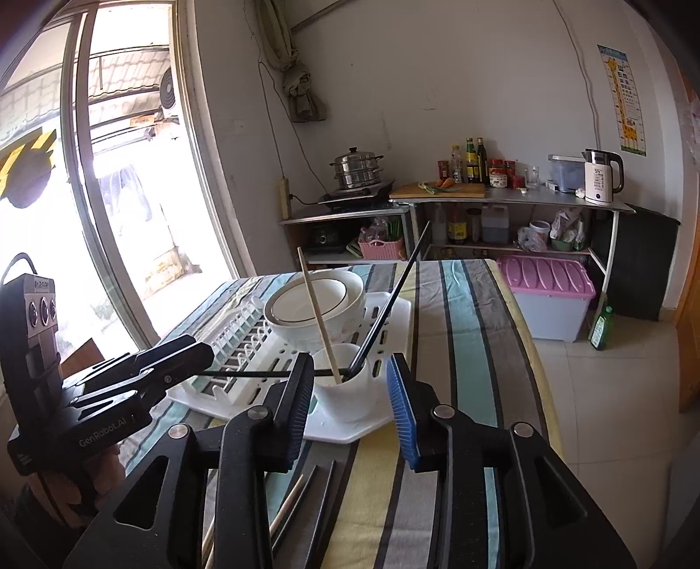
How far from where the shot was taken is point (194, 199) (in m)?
1.383

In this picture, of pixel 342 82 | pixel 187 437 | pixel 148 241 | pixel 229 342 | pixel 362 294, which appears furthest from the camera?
pixel 148 241

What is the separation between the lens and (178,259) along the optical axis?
336.4cm

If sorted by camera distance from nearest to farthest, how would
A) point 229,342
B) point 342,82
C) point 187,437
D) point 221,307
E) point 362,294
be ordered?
point 187,437, point 362,294, point 229,342, point 221,307, point 342,82

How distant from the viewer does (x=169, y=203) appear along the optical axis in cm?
243.3

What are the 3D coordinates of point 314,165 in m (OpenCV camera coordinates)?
(-0.230, -0.878, 1.687)

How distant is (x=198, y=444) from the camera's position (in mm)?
66

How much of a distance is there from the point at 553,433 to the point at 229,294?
73.6cm

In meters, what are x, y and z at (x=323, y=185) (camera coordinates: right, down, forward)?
(-0.166, -0.744, 1.754)

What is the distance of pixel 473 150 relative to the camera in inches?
47.13

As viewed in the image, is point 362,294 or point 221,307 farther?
point 221,307

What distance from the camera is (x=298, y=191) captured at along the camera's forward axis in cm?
156.0

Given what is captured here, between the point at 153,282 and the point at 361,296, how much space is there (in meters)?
3.655

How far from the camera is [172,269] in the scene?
3.202m

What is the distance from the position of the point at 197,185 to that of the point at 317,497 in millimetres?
1434

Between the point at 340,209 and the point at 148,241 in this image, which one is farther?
the point at 148,241

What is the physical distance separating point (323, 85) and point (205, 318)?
5.305 ft

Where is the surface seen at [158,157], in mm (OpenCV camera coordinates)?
(-2096, -1508, 2145)

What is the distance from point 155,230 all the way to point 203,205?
1830 millimetres

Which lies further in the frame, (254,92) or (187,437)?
(254,92)

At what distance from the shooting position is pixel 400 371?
4.11 inches

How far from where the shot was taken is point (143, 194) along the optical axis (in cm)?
200.9

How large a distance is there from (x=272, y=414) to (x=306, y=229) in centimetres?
160.4
